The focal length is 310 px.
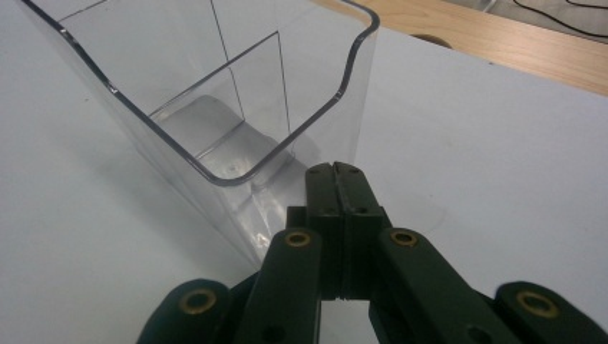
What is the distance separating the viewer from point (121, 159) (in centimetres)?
18.7

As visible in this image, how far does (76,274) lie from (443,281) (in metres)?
0.167

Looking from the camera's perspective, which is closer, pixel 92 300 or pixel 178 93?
pixel 92 300

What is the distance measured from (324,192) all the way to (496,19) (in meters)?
0.297

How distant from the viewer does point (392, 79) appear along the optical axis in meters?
0.217

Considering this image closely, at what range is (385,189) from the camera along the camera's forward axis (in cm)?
16.9

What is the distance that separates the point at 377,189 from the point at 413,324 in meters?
0.117

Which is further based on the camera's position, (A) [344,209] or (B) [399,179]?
(B) [399,179]

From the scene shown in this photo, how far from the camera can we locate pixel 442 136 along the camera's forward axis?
18.7cm

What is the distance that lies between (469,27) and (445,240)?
0.222 m

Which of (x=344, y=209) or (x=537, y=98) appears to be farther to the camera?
(x=537, y=98)

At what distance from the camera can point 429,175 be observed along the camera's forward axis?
0.172 metres

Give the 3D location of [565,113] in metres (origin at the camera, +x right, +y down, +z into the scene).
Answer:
(0.164, -0.037, 0.192)

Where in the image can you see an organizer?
(215,175)

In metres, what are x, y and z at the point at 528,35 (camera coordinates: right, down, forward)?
(0.197, -0.120, 0.269)

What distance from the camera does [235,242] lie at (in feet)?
0.481

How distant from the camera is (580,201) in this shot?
0.524ft

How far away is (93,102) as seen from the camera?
0.217 m
